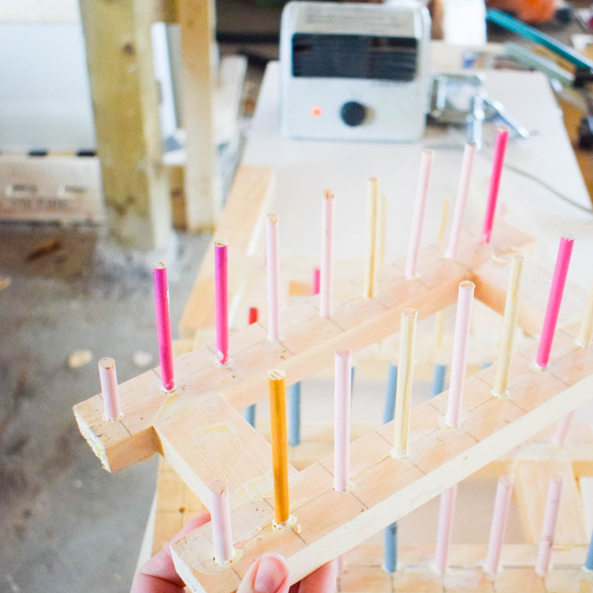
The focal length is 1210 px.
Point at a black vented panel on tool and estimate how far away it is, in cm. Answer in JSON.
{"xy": [354, 57], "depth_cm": 234.4}
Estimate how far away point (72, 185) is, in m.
2.94
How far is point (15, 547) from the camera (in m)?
2.16
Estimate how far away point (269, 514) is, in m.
1.30
